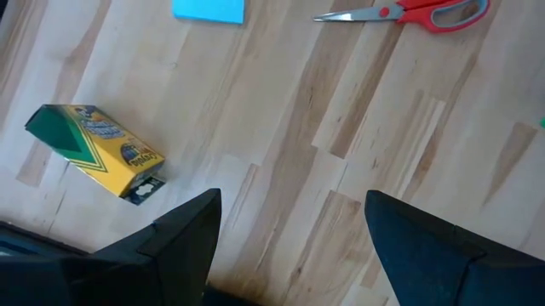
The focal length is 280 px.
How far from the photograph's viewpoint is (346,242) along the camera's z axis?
345 mm

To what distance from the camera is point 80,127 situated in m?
0.25

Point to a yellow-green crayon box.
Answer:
(94, 153)

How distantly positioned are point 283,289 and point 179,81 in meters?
0.28

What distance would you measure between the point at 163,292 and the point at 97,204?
31.7 centimetres

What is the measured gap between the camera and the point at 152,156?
0.30 meters

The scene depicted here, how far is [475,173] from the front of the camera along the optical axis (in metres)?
0.35

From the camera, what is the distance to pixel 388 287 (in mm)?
355

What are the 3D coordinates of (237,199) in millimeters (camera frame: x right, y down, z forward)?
(-45, 52, 330)

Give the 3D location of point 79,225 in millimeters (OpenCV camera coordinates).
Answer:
(-228, 82, 319)

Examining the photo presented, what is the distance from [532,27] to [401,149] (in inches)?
8.68

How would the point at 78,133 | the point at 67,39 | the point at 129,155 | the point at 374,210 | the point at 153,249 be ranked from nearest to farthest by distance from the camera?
the point at 153,249, the point at 374,210, the point at 78,133, the point at 129,155, the point at 67,39

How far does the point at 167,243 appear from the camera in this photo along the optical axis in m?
0.06

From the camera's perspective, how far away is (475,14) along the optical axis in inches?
12.52

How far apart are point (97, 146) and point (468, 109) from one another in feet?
1.37

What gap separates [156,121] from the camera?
31.6 centimetres

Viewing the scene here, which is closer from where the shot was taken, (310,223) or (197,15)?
(197,15)

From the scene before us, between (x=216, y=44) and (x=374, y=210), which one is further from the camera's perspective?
(x=216, y=44)
